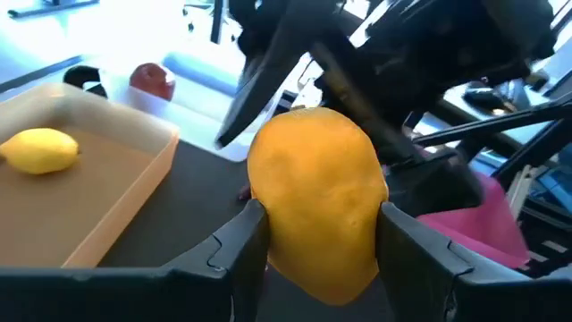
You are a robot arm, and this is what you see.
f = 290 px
**Question:** Along the viewing direction, how far away is the point at (29, 63)? Reply in plain English.
**Answer:** About 66.7 inches from the camera.

**Question:** Checking: how far is the point at (103, 234) from my camera right now? Reply in plain English.
**Answer:** 10.8 inches, roughly.

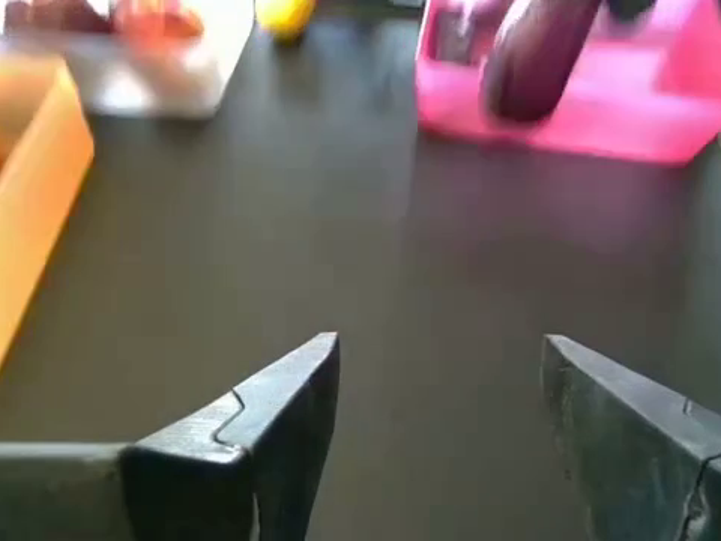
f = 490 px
**Question:** Along the viewing direction, how far away is the point at (421, 280)? Reply in plain English.
**Answer:** About 13.5 inches from the camera.

**Question:** Checking: how far is the point at (388, 490) from my camera right now? Reply in plain English.
**Answer:** 10.4 inches, roughly.

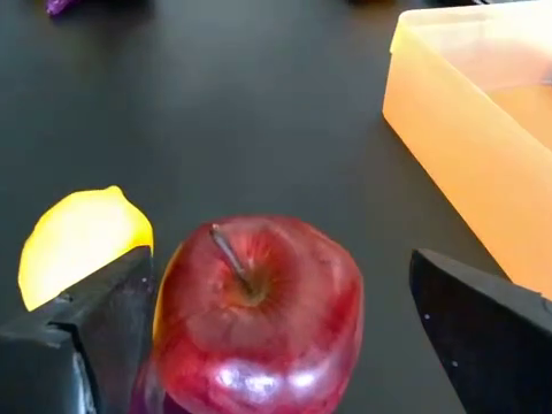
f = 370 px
**Question:** Along the viewing direction, how far away is the point at (68, 109)? Reply in plain English.
**Answer:** About 10.2 inches from the camera.

**Question:** Checking: how far is the point at (219, 48) from my camera right now? Reply in plain English.
**Answer:** 13.1 inches, roughly.

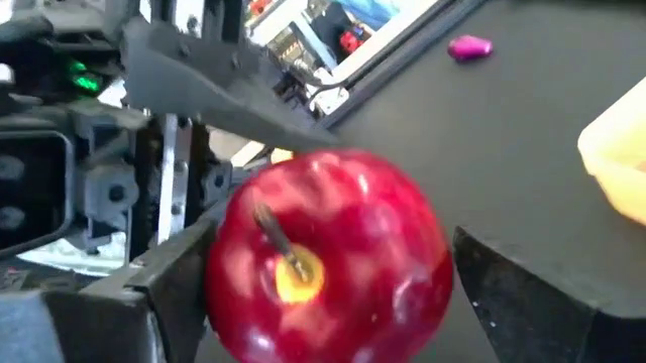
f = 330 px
**Question:** Along the viewing direction, how far away is the point at (547, 171)? Reply in plain English.
**Answer:** About 10.8 inches from the camera.

**Question:** Checking: how far is the point at (527, 304) from my camera right now? Reply in plain English.
**Answer:** 2.9 inches, roughly.

